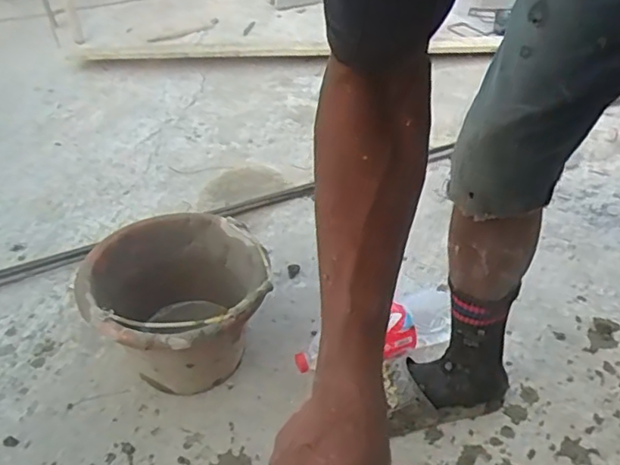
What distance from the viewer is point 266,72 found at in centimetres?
196.2

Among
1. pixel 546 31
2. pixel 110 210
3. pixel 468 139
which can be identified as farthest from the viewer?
pixel 110 210

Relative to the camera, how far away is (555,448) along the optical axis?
0.845 meters

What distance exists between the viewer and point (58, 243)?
1306 millimetres

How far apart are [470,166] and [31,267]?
1.019 metres

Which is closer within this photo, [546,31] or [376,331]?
[376,331]

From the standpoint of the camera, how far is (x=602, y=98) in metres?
0.544

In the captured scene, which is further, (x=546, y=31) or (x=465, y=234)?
(x=465, y=234)

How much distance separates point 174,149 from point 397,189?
1.300m

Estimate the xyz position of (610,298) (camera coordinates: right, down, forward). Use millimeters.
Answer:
(538, 118, 1063)

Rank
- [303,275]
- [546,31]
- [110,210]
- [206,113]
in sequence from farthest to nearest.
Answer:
[206,113], [110,210], [303,275], [546,31]

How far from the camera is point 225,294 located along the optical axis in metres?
1.039

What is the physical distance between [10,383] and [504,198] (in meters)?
0.872

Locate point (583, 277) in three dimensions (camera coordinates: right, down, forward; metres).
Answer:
(0.511, 0.085, 1.107)

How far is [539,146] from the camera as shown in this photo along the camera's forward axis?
58.1cm

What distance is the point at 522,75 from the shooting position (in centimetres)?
53.7

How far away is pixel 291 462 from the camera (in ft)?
1.336

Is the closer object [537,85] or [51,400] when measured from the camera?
[537,85]

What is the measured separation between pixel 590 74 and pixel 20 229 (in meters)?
1.269

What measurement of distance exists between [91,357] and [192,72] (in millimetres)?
1306

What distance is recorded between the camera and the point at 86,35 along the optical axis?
2.377m

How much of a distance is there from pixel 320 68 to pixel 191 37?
682 millimetres

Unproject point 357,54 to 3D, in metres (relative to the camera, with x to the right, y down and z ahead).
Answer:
(0.028, -0.106, 0.343)
